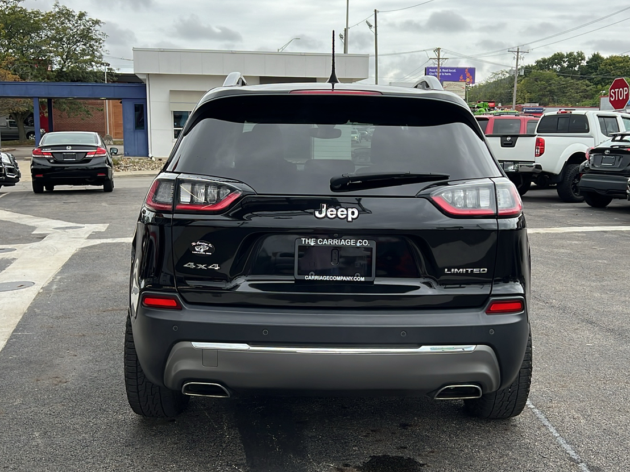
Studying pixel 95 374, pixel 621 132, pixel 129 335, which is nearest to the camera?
pixel 129 335

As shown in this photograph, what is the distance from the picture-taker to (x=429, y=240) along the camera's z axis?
3180mm

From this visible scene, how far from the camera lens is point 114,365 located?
4.93 m

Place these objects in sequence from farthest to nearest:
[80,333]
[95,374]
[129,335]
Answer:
[80,333] → [95,374] → [129,335]

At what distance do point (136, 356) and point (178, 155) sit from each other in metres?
0.98

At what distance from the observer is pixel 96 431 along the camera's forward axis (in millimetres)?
3848

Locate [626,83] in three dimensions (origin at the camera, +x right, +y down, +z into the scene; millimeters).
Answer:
(9571, -4701, 23209)

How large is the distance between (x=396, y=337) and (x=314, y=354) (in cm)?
34

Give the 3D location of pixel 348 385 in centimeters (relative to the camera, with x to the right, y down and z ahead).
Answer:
(14, 62, 314)

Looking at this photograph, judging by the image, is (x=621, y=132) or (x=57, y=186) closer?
(x=621, y=132)

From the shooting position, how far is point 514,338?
10.6 feet

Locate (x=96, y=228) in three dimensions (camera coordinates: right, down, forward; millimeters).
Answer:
(-3378, -122, 11714)

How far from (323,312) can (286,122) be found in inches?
35.4

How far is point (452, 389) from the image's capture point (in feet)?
10.7

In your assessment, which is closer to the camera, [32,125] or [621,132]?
[621,132]

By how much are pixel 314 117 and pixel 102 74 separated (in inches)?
2430

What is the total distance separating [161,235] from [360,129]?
1.02m

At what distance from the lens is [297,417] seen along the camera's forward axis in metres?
4.03

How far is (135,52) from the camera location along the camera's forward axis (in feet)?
118

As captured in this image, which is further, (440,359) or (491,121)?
(491,121)

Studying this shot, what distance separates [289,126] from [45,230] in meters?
8.95

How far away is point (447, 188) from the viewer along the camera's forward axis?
128 inches

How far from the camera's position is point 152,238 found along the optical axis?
10.7 feet
